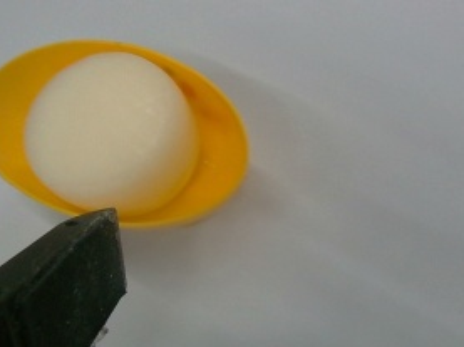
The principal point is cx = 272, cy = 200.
Can you work out the 3D position of the cream ball relative to the camera? Please use x right, y down, z forward and give the numbers in inches.
Answer: (-2.3, -0.8, 5.2)
